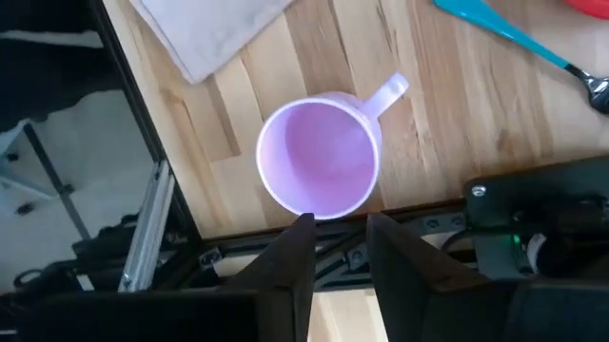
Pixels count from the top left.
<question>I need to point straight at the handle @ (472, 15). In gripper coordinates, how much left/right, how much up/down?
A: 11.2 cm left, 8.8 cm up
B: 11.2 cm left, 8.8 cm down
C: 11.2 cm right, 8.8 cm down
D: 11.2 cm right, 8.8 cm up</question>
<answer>D</answer>
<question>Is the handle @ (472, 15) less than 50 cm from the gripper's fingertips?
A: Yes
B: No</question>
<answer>A</answer>
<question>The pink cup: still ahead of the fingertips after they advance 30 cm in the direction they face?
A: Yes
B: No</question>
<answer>B</answer>
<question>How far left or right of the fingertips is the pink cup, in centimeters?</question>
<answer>0.3 cm left</answer>
